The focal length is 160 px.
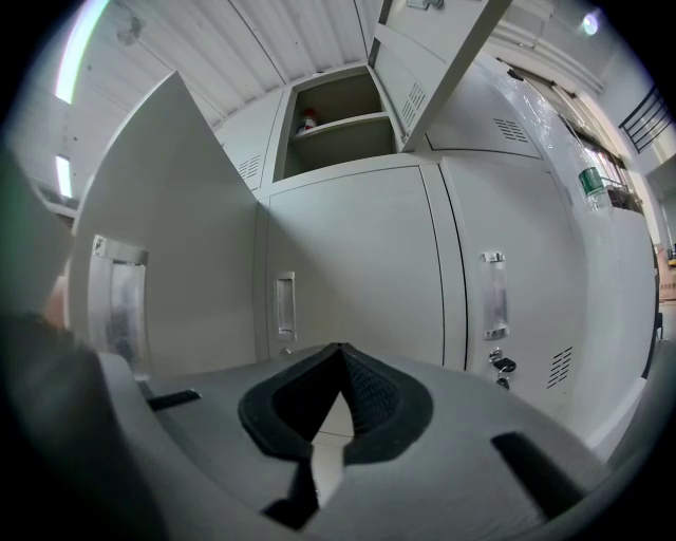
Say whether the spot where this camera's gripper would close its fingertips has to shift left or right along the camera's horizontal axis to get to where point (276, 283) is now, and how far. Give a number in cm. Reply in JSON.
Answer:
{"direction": "left", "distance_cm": 9.3}

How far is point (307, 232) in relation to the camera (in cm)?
23.8

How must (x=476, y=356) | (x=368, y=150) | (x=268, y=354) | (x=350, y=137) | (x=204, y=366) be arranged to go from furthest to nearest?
1. (x=368, y=150)
2. (x=350, y=137)
3. (x=268, y=354)
4. (x=476, y=356)
5. (x=204, y=366)

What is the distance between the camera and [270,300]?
24.1 centimetres

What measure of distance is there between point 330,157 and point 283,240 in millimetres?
342

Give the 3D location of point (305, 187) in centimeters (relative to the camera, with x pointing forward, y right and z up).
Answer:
(25.1, -5.7, 13.4)

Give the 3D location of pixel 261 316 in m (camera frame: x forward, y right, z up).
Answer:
(0.243, -0.129, -0.082)

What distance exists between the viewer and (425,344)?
17.5cm

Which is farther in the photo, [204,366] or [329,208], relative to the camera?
[329,208]

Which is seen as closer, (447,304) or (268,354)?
(447,304)

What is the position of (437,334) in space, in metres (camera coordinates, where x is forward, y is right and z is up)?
(0.173, 0.123, -0.085)

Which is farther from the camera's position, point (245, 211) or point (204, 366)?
point (245, 211)

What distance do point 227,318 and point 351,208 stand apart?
0.230m

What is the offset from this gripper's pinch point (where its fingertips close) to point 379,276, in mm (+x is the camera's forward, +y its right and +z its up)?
(95, 59, 41)

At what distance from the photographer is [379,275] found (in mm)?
202

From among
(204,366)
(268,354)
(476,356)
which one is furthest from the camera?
(268,354)

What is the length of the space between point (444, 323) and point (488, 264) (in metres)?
0.094

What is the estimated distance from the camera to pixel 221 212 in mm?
172

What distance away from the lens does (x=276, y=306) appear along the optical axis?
23.7 centimetres

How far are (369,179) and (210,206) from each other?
0.713 ft

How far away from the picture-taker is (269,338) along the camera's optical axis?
0.765 ft

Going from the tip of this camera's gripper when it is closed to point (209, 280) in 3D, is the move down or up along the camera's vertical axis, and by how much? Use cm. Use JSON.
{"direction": "up", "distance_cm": 3.7}

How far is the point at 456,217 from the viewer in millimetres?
180

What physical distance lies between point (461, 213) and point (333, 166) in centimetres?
20.8

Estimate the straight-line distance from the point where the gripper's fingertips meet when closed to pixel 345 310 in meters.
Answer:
0.103

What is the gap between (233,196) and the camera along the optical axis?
19.5cm

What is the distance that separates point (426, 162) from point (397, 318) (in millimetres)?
234
